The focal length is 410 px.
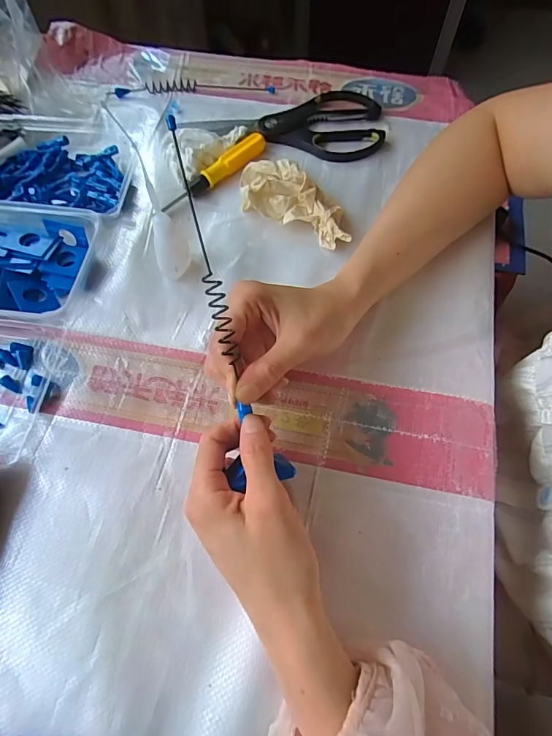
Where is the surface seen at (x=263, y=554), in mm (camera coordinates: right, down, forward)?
(-7, 100, 221)

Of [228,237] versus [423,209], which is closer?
[423,209]

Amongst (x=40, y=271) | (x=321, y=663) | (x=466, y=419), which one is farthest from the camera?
(x=40, y=271)

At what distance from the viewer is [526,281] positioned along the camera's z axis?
722 millimetres

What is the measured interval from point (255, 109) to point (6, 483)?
453 mm

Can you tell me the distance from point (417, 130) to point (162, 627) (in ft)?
1.736

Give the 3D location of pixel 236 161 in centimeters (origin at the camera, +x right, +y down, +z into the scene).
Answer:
(-4.0, -21.2, 42.2)

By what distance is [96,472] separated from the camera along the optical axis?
0.314 m

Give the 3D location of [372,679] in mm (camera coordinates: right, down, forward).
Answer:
(50, 162, 214)

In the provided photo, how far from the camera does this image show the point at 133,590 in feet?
0.926

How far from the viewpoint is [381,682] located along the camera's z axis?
0.707 ft

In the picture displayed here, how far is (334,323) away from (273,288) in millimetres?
50

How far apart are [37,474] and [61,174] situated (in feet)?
1.035

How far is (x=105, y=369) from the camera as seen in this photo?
348 mm

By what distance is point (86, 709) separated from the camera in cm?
25.6

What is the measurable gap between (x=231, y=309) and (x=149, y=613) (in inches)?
8.32

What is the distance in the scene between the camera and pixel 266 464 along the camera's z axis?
239 millimetres

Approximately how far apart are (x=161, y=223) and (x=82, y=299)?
11.0cm

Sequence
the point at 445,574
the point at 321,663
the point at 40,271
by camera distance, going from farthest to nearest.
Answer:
1. the point at 40,271
2. the point at 445,574
3. the point at 321,663

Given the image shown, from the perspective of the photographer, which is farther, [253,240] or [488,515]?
[253,240]

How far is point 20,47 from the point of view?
45.5 cm

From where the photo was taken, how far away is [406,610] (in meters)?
0.273

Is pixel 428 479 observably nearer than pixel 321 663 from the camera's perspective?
No
